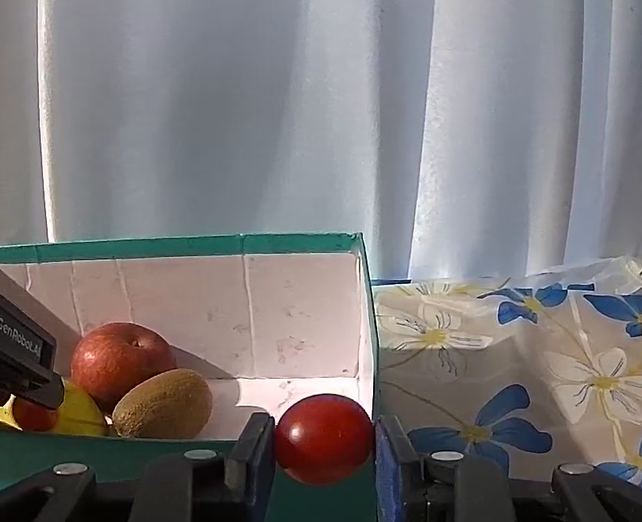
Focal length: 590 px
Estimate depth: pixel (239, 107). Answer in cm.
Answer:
49.8 centimeters
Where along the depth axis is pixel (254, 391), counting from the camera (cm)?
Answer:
40.0 centimeters
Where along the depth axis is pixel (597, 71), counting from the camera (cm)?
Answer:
47.4 centimeters
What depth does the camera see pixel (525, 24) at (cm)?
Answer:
45.8 centimeters
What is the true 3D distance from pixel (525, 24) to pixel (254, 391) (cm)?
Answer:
36.9 centimeters
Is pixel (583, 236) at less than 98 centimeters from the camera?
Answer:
Yes
